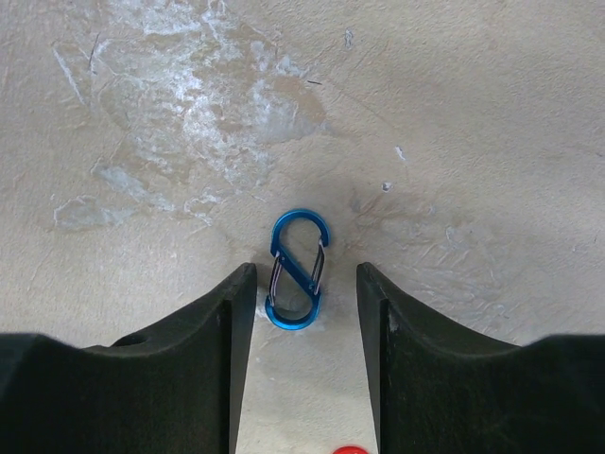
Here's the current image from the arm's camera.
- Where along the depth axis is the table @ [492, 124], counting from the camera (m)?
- About 0.135 meters.
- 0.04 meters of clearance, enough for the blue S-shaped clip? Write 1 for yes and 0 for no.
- 1
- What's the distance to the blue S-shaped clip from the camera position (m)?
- About 0.152 meters.
